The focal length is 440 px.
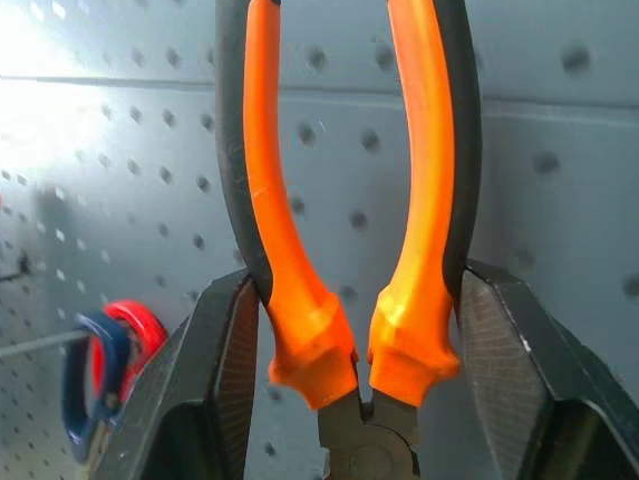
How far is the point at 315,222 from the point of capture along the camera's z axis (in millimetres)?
147

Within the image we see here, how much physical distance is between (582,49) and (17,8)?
261 mm

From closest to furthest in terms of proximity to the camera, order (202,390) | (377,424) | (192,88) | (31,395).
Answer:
(202,390), (377,424), (192,88), (31,395)

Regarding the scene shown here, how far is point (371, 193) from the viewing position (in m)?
0.135

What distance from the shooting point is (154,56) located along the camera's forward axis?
176mm

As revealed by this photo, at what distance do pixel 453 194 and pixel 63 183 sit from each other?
0.217 metres

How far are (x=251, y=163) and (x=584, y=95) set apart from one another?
0.080 m

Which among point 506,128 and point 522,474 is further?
point 506,128

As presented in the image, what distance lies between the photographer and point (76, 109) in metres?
0.210

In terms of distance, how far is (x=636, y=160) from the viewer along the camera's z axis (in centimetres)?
10.0

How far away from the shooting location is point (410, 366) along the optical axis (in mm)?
87

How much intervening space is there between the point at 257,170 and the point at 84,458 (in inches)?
8.12

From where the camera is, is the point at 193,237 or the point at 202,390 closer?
the point at 202,390

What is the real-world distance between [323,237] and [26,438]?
12.22 inches

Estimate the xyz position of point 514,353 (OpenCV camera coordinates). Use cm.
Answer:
(3.1, 1.8, 6.9)

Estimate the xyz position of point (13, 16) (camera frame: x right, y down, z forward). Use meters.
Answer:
(-0.161, -0.118, 0.227)

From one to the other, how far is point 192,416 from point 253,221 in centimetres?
3.7

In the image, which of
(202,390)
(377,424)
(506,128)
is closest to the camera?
(202,390)

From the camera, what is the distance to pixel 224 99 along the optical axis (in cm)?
8.0

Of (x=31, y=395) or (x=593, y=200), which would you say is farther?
(x=31, y=395)

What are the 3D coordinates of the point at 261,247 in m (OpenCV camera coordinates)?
(-0.011, 0.001, 0.085)

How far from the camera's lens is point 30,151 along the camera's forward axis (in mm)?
242

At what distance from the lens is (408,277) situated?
86 millimetres
